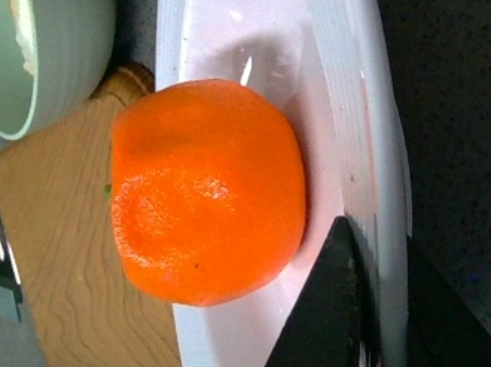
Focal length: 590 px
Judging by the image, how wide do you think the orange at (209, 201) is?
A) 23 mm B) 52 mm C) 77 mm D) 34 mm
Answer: B
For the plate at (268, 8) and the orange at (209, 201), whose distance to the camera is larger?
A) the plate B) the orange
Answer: A
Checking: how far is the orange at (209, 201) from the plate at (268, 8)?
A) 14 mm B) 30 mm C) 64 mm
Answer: C
